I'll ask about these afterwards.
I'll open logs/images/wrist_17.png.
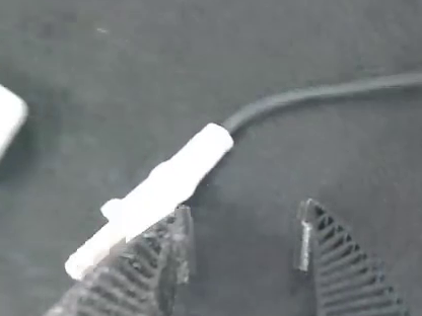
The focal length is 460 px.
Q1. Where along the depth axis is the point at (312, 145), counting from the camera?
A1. 134mm.

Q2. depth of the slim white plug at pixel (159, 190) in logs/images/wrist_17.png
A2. 127mm.

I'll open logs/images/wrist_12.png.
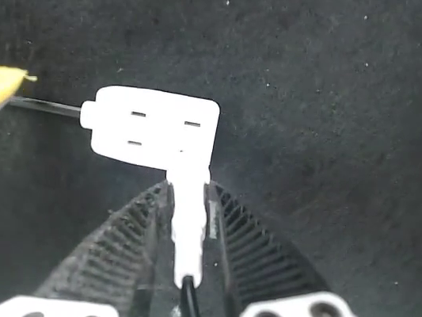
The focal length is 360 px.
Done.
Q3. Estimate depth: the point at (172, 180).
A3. 126mm.

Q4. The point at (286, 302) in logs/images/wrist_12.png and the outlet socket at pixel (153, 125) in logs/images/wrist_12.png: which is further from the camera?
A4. The outlet socket at pixel (153, 125) in logs/images/wrist_12.png.

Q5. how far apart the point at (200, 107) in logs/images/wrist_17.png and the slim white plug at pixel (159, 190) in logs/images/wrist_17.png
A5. 26mm.

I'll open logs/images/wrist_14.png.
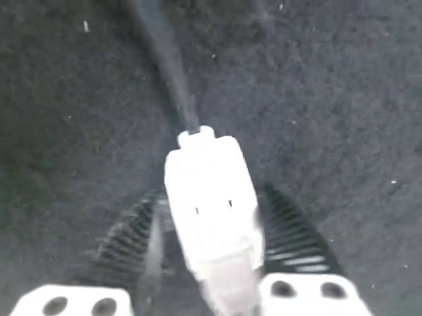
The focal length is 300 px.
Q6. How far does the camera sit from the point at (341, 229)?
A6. 139mm.

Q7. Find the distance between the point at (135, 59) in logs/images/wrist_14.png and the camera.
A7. 100mm.

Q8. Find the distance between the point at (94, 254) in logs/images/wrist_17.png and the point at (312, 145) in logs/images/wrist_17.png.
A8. 69mm.

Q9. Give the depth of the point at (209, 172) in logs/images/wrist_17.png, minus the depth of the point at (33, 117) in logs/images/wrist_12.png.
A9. -26mm.

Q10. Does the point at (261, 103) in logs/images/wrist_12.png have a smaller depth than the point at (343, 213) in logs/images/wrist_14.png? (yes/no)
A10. No.

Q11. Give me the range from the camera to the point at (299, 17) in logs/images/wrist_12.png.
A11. 147mm.

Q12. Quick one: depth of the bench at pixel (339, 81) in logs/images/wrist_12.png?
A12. 154mm.

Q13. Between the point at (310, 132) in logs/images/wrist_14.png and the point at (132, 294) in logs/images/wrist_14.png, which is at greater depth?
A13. The point at (310, 132) in logs/images/wrist_14.png.

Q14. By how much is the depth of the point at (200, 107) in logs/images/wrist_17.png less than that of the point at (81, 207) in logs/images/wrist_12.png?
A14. 38mm.

